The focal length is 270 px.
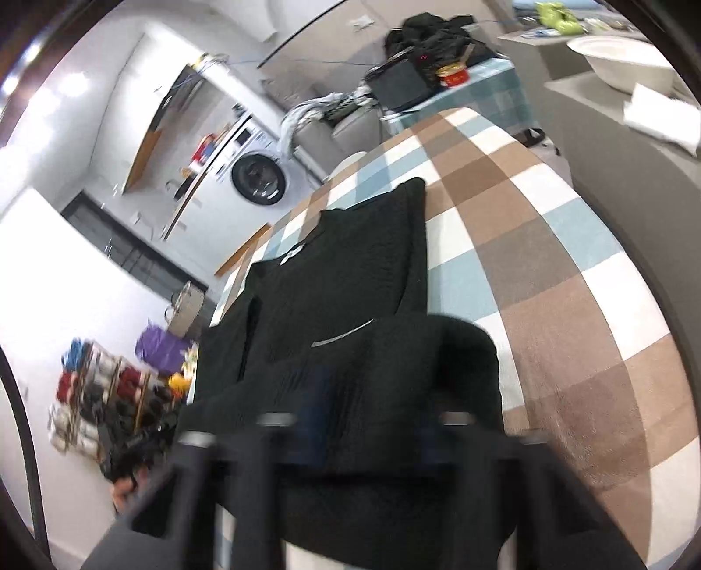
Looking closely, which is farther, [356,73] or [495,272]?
[356,73]

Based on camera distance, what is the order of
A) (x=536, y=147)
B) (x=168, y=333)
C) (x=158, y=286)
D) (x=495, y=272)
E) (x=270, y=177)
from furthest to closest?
(x=158, y=286) > (x=270, y=177) > (x=168, y=333) > (x=536, y=147) > (x=495, y=272)

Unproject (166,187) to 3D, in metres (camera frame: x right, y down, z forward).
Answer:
(-3.052, -1.822, 3.124)

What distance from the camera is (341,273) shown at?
324 mm

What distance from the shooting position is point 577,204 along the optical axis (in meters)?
0.169

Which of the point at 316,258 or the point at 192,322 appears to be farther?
the point at 192,322

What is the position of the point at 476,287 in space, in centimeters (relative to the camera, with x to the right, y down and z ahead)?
(9.8, -1.2, 20.8)

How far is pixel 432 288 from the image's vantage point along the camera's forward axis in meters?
0.242

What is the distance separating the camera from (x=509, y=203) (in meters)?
0.226

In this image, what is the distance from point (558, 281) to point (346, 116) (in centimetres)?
217.0

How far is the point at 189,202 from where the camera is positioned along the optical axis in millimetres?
2605

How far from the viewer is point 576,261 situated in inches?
6.01

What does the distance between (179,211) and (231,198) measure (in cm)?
93.9

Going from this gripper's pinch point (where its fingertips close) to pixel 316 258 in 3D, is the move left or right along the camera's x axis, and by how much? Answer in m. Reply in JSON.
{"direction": "left", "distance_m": 0.062}

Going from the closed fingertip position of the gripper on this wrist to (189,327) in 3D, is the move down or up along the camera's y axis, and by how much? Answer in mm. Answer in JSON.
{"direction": "down", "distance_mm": 147}

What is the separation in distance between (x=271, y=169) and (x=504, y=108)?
1.970 meters

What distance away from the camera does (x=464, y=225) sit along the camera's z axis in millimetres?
255

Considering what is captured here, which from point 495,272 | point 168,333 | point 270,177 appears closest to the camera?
point 495,272

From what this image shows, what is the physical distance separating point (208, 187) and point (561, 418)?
3.236 meters

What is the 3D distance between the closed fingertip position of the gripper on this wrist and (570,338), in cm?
13.8

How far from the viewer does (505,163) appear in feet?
0.838

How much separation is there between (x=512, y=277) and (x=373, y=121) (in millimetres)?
1910

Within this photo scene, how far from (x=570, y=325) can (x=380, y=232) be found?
9.50 inches

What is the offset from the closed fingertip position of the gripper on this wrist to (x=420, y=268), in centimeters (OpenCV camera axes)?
(5.9, -7.0, 12.8)

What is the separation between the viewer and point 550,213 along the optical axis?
187mm

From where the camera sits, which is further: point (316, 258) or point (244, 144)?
point (244, 144)

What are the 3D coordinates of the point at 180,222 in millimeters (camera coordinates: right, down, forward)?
(-2385, -1062, 2871)
